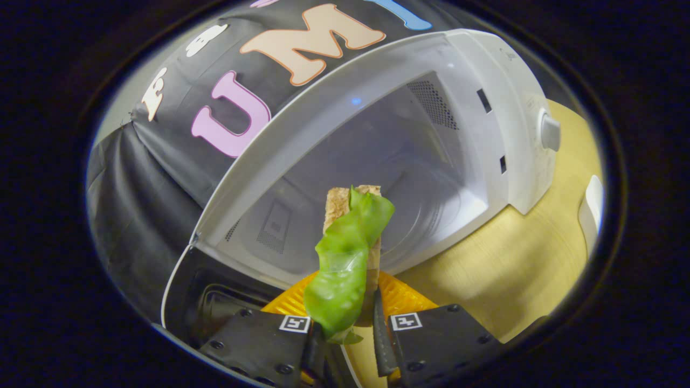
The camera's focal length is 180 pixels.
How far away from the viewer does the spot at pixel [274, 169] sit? 10.8 centimeters
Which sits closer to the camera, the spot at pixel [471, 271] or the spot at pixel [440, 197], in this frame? the spot at pixel [471, 271]
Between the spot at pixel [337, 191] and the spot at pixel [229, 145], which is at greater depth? the spot at pixel [229, 145]
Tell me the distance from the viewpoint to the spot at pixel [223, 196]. 11.6 centimeters
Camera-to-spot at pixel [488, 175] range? 12.7 centimeters
